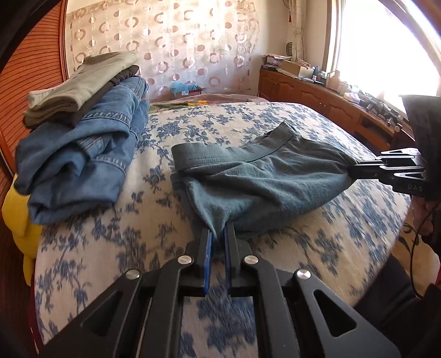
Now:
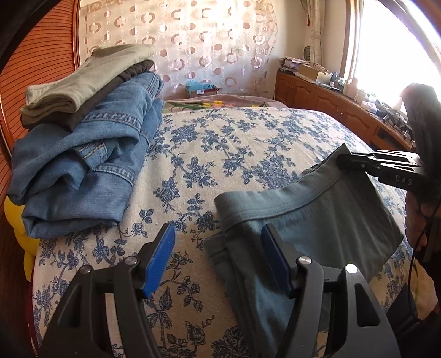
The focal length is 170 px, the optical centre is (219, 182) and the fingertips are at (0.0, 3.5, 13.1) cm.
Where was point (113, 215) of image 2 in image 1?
[110, 197]
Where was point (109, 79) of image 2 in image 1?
[103, 84]
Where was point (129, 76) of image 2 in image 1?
[119, 80]
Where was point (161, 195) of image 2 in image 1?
[150, 180]
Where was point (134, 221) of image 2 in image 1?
[127, 202]
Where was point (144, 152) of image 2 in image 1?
[134, 146]
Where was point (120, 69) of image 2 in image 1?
[111, 75]
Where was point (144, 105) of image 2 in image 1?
[132, 105]
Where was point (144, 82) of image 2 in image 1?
[132, 85]
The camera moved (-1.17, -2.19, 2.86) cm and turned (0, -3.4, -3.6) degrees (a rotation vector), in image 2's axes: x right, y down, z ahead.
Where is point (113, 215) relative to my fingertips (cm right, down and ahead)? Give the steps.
Same point in image 1: (110, 197)
Lens distortion: too large to triangulate
Depth ≈ 13.4 cm
Right of the camera ≈ -9.8 cm
Down from the camera ≈ 3.0 cm
From the fingertips = (right, down, depth) - fingertips = (-9.8, 3.0, 13.4) - (0.0, 3.5, 13.1) = (-9.8, -0.5, 0.3) cm
Between the fingers? no
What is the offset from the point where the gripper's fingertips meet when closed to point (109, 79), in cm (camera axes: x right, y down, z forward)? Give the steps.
Same point in image 1: (103, 84)
Lens distortion: too large to triangulate
Depth ≈ 12.3 cm
Right of the camera ≈ -11.3 cm
Down from the camera ≈ -10.6 cm
From the fingertips = (right, down, depth) - fingertips = (-11.3, -10.6, 12.3) - (0.0, 3.5, 13.1) = (-11.3, -14.1, -0.8) cm
Between the fingers? no
